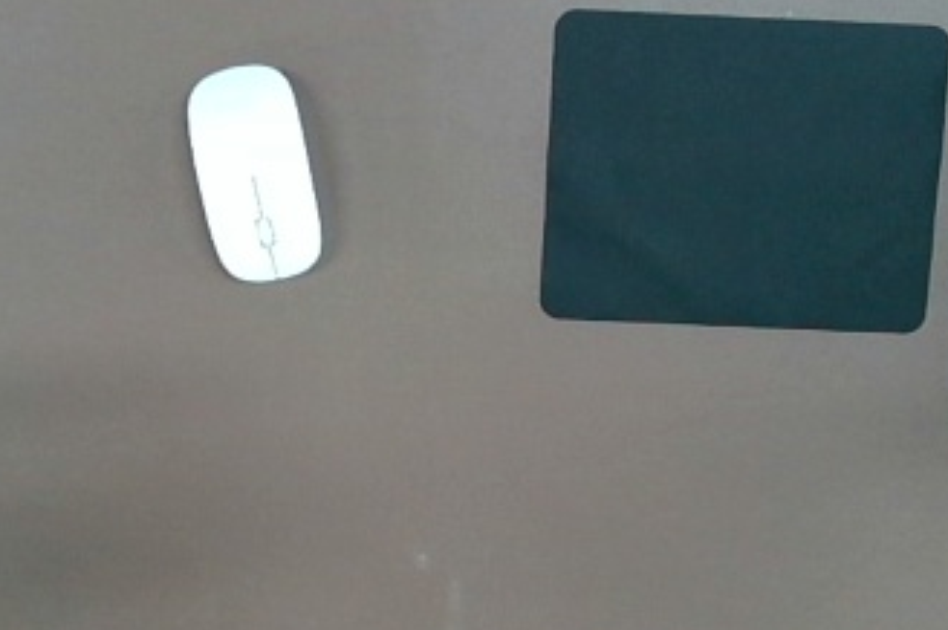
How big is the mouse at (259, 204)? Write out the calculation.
Actual span ≈ 11.3 cm
Edges: (232, 67), (275, 279)
Apparent span = √((275 - 232)² + (279 - 67)²) = 216 px
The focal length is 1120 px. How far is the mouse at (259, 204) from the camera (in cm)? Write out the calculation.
Distance = focal length · actual span / apparent span = 1120 · 11.3 / 216 = 58.6 cm
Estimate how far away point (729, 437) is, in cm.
60.9
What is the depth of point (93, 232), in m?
0.602
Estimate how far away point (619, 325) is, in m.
0.603
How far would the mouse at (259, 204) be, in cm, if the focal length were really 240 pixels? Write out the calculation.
Distance = focal length · actual span / apparent span = 240 · 11.3 / 216 = 12.6 cm
